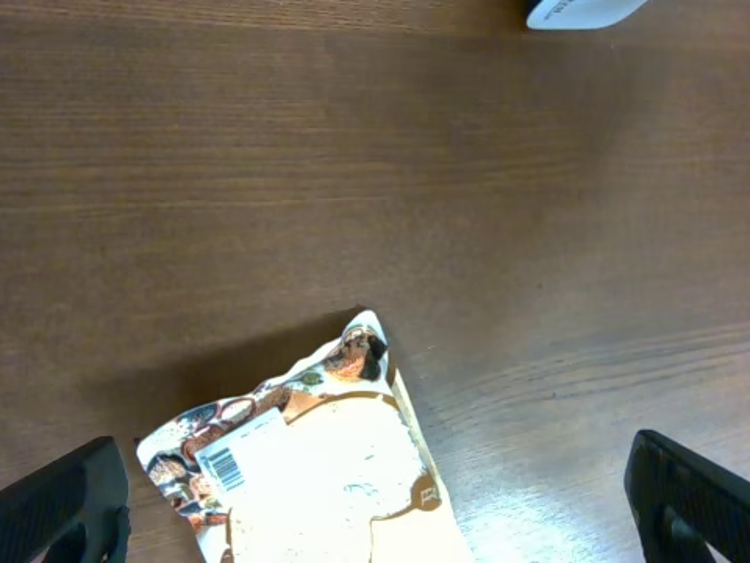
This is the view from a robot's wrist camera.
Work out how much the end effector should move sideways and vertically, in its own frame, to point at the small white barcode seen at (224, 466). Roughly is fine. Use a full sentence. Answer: Aligning the claw with the small white barcode seen at (224, 466) in the end effector's frame takes 8 centimeters to the left and 14 centimeters down.
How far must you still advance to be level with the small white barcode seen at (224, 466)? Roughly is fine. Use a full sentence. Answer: Counting only the direction the gripper points, the small white barcode seen at (224, 466) is ahead of the jaw tips by 13 centimeters.
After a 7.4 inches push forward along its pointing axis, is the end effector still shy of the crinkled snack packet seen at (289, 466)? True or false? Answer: false
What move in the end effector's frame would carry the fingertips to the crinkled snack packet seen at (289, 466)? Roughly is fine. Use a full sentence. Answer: The fingertips will meet the crinkled snack packet seen at (289, 466) after a gripper-frame move of 5 centimeters to the left, 15 centimeters down and 14 centimeters forward.
